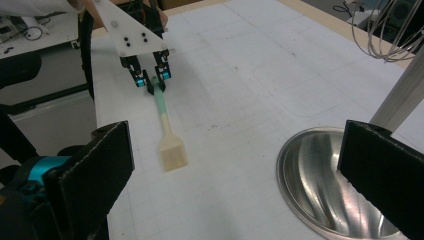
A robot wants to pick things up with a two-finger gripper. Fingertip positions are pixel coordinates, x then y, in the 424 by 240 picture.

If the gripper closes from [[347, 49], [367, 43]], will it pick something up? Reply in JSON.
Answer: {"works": false, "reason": "finger_hits_object"}

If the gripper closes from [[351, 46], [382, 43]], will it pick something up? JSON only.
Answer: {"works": true}

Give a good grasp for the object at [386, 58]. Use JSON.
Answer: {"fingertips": [[357, 53], [378, 51]]}

